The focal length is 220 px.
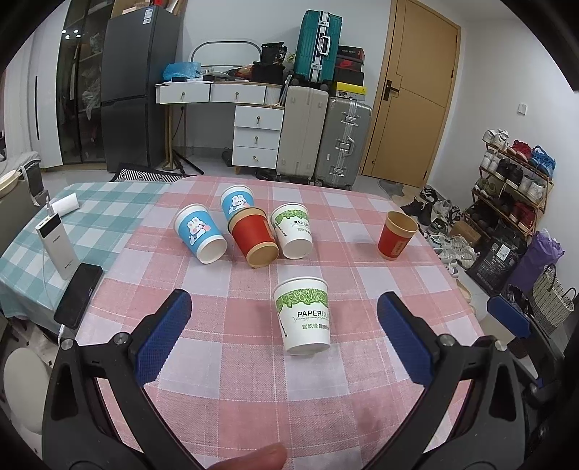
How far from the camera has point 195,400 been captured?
0.579 ft

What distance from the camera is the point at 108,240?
1.489 feet

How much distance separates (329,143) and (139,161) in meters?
1.56

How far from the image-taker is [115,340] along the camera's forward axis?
61 millimetres

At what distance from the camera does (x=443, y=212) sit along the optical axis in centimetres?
176.6

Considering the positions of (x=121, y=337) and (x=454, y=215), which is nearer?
(x=121, y=337)

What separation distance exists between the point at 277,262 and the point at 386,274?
21.2 centimetres

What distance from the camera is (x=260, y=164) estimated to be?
1697 millimetres

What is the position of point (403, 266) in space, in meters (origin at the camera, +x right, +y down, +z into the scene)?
(0.254, 0.084, 0.418)

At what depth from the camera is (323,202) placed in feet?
1.94

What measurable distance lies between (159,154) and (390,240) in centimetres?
193.4

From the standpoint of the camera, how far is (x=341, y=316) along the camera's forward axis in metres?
0.31

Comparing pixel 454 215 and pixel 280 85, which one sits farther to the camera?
pixel 454 215

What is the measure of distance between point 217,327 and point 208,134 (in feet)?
6.77

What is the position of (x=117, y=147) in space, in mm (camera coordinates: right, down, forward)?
(-1420, -682, 1428)

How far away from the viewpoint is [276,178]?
176.9cm

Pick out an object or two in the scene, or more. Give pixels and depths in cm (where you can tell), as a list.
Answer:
- pink checked tablecloth (253, 380): 21.2 cm
- red cup (396, 235): 39.0 cm
- black phone (78, 295)
- power bank (54, 242)

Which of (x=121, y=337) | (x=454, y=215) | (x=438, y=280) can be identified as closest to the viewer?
(x=121, y=337)
